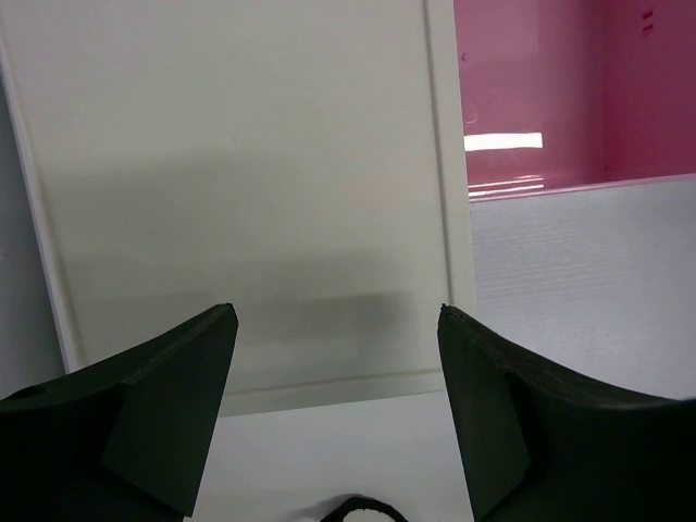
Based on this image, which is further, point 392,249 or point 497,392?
point 392,249

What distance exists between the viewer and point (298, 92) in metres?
0.165

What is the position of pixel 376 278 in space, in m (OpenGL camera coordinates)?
(0.010, -0.007, -0.177)

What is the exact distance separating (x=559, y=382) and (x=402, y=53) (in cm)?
13.3

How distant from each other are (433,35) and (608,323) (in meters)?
0.291

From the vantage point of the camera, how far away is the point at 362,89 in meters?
0.165

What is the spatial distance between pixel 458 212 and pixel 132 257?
134 mm

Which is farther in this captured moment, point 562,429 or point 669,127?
point 669,127

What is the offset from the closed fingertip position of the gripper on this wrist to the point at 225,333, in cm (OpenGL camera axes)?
(-3.5, -0.5, 0.9)

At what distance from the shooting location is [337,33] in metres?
0.161

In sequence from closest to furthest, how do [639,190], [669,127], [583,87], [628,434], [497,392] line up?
[628,434] → [497,392] → [669,127] → [583,87] → [639,190]

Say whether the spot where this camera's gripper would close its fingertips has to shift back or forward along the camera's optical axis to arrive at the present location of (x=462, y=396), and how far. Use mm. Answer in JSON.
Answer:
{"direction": "back", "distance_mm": 33}

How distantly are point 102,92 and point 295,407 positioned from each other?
148 millimetres

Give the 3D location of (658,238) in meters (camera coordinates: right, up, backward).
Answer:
(0.242, 0.018, -0.334)

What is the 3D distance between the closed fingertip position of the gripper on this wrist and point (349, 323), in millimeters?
32

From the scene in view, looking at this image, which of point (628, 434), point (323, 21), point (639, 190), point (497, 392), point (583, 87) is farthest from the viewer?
point (639, 190)

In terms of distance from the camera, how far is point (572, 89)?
0.784ft

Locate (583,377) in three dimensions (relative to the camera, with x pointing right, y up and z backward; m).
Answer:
(0.045, -0.023, -0.083)

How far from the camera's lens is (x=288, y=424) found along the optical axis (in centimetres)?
35.9

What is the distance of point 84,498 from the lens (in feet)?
0.230

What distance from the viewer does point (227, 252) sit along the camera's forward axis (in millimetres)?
174

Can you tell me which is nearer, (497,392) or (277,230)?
(497,392)

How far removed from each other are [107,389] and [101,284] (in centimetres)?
11.7

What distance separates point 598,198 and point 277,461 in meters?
0.340

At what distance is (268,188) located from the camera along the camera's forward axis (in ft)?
0.559

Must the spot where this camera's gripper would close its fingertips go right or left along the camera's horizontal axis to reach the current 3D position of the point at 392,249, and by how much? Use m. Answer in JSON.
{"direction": "right", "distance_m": 0.023}

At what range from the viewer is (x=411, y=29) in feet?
0.528
